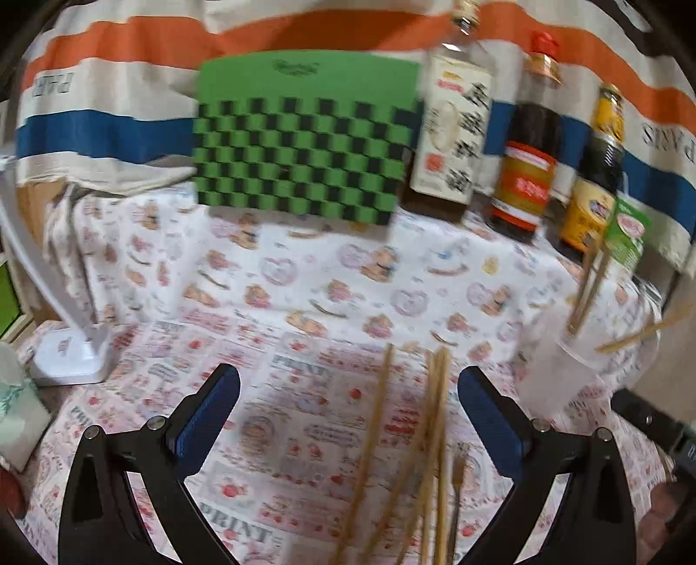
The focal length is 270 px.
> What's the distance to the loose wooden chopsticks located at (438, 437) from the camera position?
197 mm.
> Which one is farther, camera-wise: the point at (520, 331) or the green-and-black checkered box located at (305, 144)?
The point at (520, 331).
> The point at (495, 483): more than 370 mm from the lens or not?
No.
